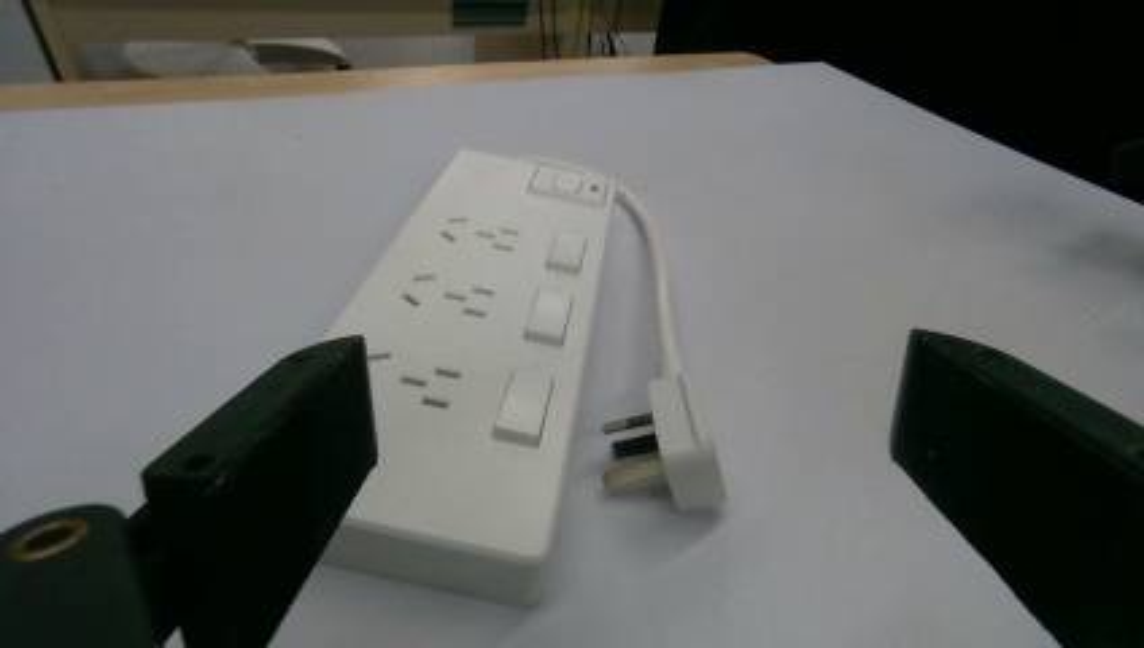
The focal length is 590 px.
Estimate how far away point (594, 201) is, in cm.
28.5
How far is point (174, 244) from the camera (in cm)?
25.3
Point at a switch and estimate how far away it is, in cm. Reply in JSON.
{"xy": [519, 427], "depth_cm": 17.3}
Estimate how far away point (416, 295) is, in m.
0.213
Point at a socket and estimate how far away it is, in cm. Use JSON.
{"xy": [470, 309], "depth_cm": 21.2}
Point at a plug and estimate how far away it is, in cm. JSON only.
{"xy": [670, 454], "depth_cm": 17.2}
